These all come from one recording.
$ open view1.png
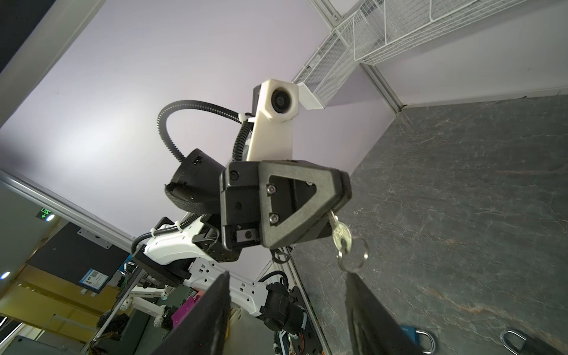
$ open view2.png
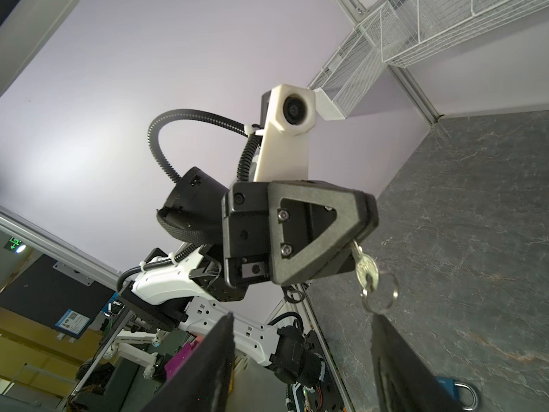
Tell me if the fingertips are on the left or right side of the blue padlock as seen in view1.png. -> Left.
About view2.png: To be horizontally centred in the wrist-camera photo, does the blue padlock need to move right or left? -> Left.
